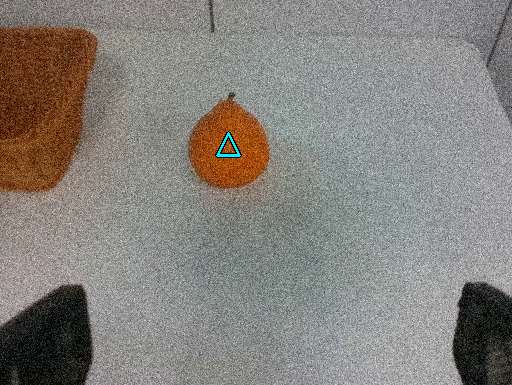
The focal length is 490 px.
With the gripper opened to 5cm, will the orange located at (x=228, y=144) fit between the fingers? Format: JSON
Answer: {"estimate": false}
